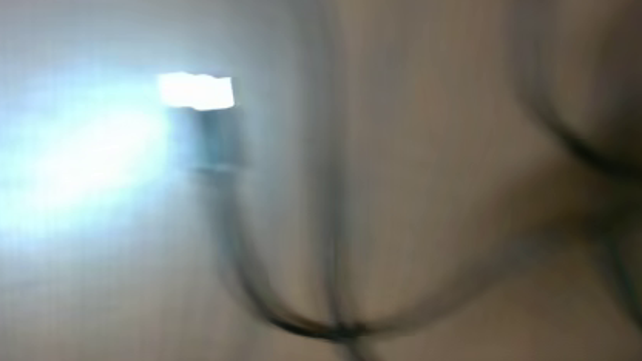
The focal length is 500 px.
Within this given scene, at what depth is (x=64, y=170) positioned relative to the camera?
231 mm

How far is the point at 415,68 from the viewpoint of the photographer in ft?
0.69

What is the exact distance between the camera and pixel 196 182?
0.744ft

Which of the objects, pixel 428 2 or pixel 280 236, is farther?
pixel 280 236

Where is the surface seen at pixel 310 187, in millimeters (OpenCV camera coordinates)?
(-4, 3, 223)

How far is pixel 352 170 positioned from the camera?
0.720 ft

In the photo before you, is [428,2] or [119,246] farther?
[119,246]

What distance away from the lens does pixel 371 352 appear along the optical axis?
235 mm

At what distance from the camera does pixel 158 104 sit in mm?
222

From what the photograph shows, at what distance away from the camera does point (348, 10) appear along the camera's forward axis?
0.21 m

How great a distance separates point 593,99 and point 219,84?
0.15 m

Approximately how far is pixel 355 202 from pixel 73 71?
0.448 feet

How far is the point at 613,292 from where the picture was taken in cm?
21.9

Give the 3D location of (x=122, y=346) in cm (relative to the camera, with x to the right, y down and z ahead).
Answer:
(-10.0, 8.4, 24.6)

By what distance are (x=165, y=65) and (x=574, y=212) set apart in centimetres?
18.6

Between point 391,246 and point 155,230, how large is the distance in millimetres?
109

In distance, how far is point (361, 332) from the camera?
0.23 metres

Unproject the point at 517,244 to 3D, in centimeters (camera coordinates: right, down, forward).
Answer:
(8.7, 2.8, 21.9)

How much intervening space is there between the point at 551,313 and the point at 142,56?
0.703 feet

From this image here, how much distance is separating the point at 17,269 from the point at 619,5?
292 mm
